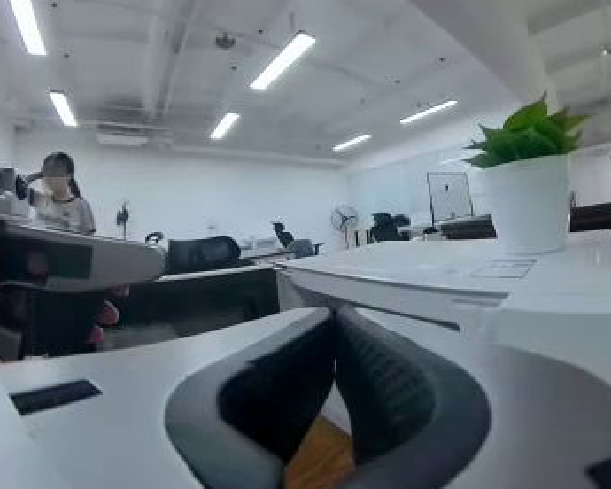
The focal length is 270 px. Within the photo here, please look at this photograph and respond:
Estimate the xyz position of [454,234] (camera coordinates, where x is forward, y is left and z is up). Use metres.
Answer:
(0.894, -0.535, 0.016)

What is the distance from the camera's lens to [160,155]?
17.366 feet

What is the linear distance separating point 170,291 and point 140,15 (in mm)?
3821

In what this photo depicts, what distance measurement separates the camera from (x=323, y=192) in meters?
6.888

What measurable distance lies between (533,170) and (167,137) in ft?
20.038

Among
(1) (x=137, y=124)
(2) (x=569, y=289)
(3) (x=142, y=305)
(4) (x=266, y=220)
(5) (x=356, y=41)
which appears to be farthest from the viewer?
(4) (x=266, y=220)

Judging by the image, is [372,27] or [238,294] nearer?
[238,294]

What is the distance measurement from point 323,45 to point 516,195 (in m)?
4.337

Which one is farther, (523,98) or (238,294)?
(523,98)

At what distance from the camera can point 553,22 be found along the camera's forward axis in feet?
6.934

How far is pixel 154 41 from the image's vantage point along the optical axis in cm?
270.3

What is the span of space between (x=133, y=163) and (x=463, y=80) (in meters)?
7.183

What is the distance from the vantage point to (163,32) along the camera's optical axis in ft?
8.188

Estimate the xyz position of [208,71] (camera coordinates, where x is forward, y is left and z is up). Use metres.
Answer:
(3.696, 1.691, 2.732)

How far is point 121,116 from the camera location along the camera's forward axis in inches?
174.07

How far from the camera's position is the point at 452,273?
25.1cm

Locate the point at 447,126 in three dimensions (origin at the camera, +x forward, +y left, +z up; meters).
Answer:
(5.036, -3.165, 2.511)

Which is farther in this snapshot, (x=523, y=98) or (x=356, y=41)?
(x=356, y=41)

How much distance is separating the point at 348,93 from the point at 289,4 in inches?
103.78

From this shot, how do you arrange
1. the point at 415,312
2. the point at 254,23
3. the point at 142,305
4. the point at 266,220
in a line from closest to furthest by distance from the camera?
1. the point at 415,312
2. the point at 142,305
3. the point at 254,23
4. the point at 266,220

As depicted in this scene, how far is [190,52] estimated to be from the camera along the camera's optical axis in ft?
10.334

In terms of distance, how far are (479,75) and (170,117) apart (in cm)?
632.6

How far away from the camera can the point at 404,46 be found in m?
3.462
